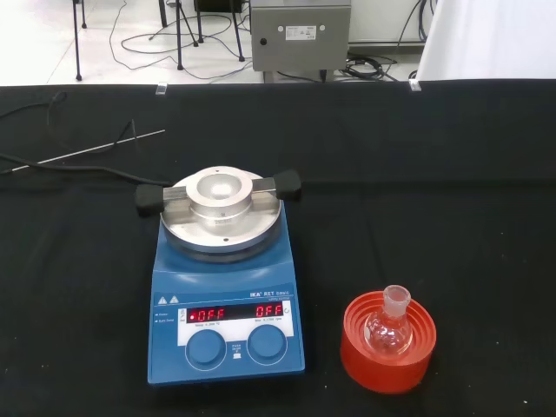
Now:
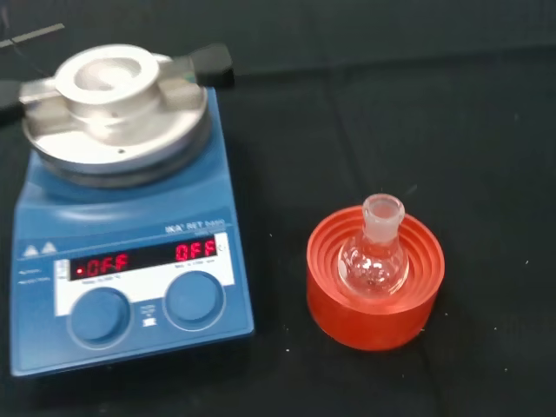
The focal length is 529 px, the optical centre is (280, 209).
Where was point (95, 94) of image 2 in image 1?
[212, 200]
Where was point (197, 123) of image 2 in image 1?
[274, 223]
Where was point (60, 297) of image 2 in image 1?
[180, 333]
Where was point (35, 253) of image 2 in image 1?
[165, 302]
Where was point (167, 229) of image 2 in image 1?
[251, 295]
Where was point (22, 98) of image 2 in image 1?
[164, 199]
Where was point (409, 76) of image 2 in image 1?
[423, 194]
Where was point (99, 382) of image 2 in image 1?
[199, 394]
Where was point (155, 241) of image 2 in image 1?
[243, 301]
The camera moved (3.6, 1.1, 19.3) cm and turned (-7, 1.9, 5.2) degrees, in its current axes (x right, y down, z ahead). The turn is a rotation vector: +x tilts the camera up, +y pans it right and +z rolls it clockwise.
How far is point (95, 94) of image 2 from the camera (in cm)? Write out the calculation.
In image 1: (212, 200)
Lens distortion: small
Corrected for the turn = (212, 200) rotated by (7, -1.9, -5.2) degrees = (190, 142)
Parallax in x = 190 - 95 = 95 px
Pixels from centre = 190 - 280 = -90 px
Depth = (focal length · move right - pixels from centre · move ahead) / parallax = (529 · 3.6 - (-90) · 19.3) / 95 = (1904.4 - (-1737)) / 95 = 3641.4 / 95 = 38.3 cm
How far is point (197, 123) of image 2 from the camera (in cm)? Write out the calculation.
In image 1: (274, 223)
Lens distortion: small
Corrected for the turn = (274, 223) rotated by (7, -1.9, -5.2) degrees = (255, 160)
Parallax in x = 255 - 197 = 58 px
Pixels from centre = 255 - 280 = -25 px
Depth = (focal length · move right - pixels from centre · move ahead) / parallax = (529 · 3.6 - (-25) · 19.3) / 58 = (1904.4 - (-482.5)) / 58 = 2386.9 / 58 = 41.2 cm
